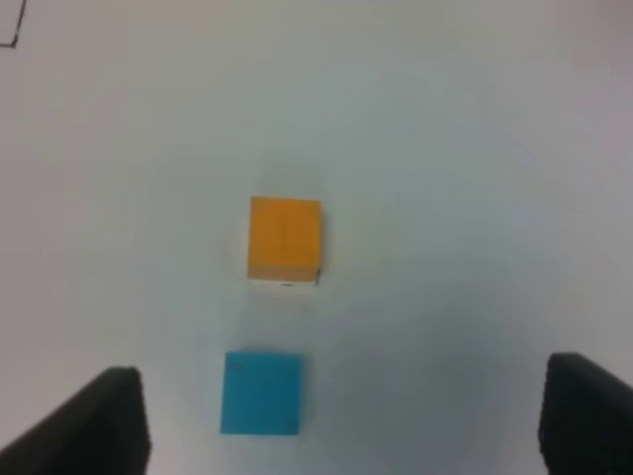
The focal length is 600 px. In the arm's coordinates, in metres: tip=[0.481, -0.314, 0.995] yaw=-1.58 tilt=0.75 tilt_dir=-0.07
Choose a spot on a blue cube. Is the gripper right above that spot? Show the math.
Blue cube: pixel (262, 381)
Going straight down, the gripper lands at: (286, 433)
Offset right in the image ≈ -0.012 m
Offset up in the image ≈ 0.026 m
Image right, in the arm's axes = (cos(yaw), sin(yaw)) = (cos(-1.58), sin(-1.58)) = (-0.009, -1.000)
Image up, in the arm's axes = (-sin(yaw), cos(yaw)) = (1.000, -0.009)
Move = offset right · image right + offset up · image up = -0.012 · (-0.009, -1.000) + 0.026 · (1.000, -0.009) = (0.026, 0.012) m
Goal = tip + move = (0.481, -0.314) + (0.026, 0.012) = (0.507, -0.302) m
Length of the move = √(0.026² + 0.012²) = 0.029 m
Lined up (within 0.02 m)? 0.029 ≥ 0.02, so no
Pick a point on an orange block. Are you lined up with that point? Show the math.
Orange block: pixel (284, 237)
Going straight down, the gripper lands at: (286, 433)
Offset right in the image ≈ -0.002 m
Offset up in the image ≈ 0.105 m
Image right, in the arm's axes = (cos(yaw), sin(yaw)) = (cos(-1.58), sin(-1.58)) = (-0.009, -1.000)
Image up, in the arm's axes = (-sin(yaw), cos(yaw)) = (1.000, -0.009)
Move = offset right · image right + offset up · image up = -0.002 · (-0.009, -1.000) + 0.105 · (1.000, -0.009) = (0.105, 0.001) m
Goal = tip + move = (0.481, -0.314) + (0.105, 0.001) = (0.586, -0.313) m
Length of the move = √(0.105² + 0.001²) = 0.105 m
Lined up (within 0.02 m)? 0.105 ≥ 0.02, so no
